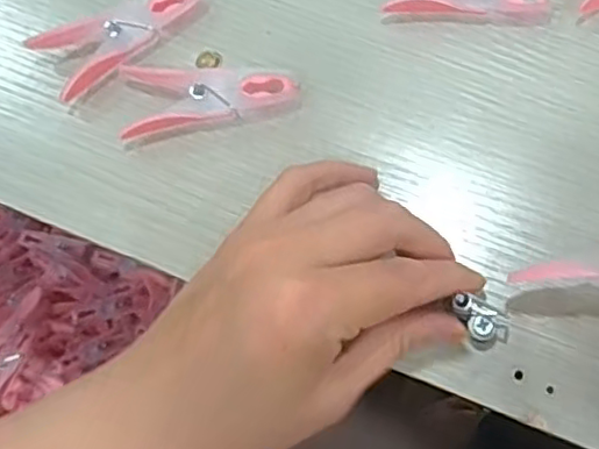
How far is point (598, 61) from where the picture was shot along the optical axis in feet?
0.986

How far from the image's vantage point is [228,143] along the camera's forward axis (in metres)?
0.325

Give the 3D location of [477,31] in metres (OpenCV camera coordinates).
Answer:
(0.084, -0.091, 0.313)

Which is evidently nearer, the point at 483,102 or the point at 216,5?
the point at 483,102

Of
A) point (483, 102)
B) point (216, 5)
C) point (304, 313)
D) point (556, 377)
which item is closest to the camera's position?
point (304, 313)

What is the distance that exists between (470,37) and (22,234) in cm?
61.3

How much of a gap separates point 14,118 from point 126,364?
0.485ft

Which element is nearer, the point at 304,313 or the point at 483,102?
the point at 304,313

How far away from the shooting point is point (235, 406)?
23.6cm

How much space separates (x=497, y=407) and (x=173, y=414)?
12.2 cm

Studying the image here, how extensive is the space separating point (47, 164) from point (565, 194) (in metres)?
0.232

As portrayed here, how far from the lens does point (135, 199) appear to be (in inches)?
12.82

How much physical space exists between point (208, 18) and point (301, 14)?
0.045 meters

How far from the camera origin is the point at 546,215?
0.288 meters

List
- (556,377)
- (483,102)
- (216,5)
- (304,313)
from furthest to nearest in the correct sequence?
(216,5) → (483,102) → (556,377) → (304,313)

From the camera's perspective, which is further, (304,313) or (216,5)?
(216,5)

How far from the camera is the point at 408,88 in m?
0.315

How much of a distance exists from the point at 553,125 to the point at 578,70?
0.100ft

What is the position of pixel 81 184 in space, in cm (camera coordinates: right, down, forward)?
(-9.2, -1.9, 33.1)

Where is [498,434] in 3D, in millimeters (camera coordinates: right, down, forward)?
(134, 139, 459)

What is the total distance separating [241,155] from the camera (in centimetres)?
32.3

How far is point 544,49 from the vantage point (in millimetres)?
306

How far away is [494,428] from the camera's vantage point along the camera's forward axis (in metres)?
0.461
